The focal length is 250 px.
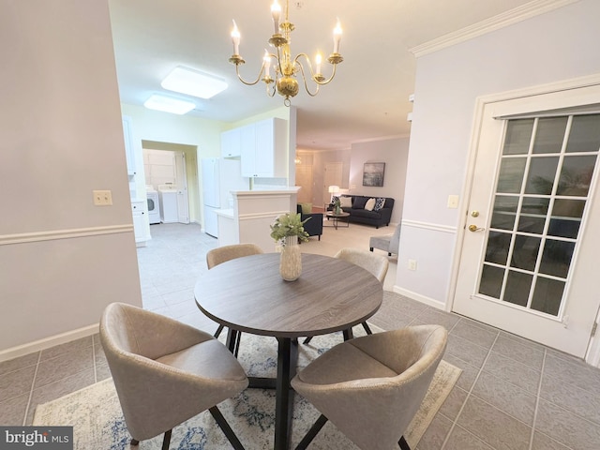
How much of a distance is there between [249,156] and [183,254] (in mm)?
2257

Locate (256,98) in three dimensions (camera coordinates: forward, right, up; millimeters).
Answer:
(3988, -708, 2048)

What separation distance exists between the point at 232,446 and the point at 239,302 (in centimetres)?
71

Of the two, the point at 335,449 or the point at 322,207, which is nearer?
the point at 335,449

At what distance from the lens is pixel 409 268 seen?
275 centimetres

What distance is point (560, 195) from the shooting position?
1.87m

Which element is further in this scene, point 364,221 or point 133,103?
point 364,221

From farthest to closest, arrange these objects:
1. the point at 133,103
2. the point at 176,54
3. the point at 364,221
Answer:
the point at 364,221 > the point at 133,103 > the point at 176,54

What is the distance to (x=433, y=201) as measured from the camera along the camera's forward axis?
8.11 ft

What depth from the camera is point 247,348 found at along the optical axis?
189cm

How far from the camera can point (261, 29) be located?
2123 mm

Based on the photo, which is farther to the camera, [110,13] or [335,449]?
[110,13]

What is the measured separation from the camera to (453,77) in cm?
222

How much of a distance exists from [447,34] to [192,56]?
2486mm

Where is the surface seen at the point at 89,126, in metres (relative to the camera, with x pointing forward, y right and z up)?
(1.83, -1.57, 0.74)

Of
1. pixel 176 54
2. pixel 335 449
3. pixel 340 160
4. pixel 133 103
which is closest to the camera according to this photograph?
pixel 335 449

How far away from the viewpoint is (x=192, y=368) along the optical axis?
44.3 inches

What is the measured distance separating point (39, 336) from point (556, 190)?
4.06 m

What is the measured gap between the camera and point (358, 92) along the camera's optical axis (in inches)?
138

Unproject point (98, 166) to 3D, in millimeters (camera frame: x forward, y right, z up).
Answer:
(1896, -1553, 453)

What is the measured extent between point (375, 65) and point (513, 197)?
1.91 metres

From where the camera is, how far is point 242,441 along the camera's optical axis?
1217 millimetres

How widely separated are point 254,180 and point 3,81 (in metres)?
4.11
